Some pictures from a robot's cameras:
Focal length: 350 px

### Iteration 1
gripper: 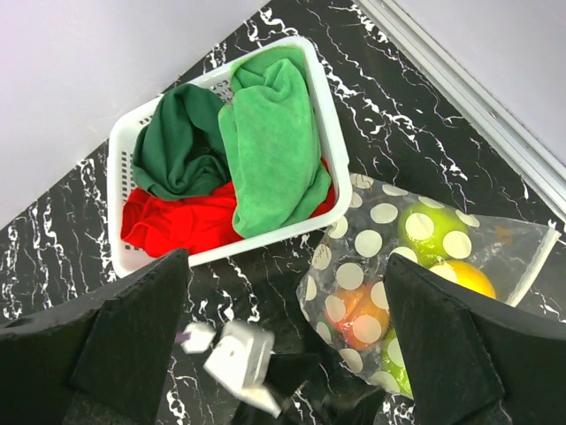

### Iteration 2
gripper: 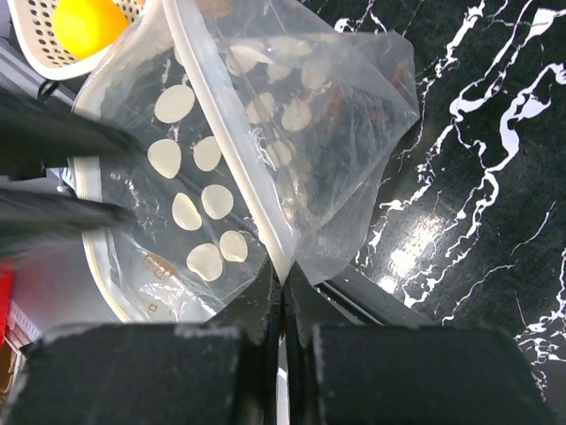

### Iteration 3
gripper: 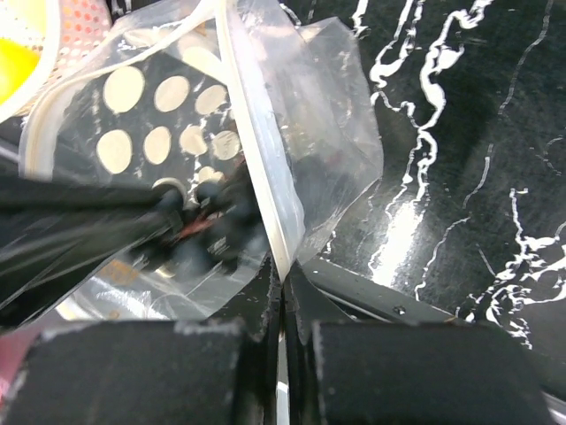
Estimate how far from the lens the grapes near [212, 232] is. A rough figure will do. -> around 178 mm
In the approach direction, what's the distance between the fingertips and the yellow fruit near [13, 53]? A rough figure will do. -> around 284 mm
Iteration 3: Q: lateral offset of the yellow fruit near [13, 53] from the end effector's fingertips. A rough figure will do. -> 285 mm left
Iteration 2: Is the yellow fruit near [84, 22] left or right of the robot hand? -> left
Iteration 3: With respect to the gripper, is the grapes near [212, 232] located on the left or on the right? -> left
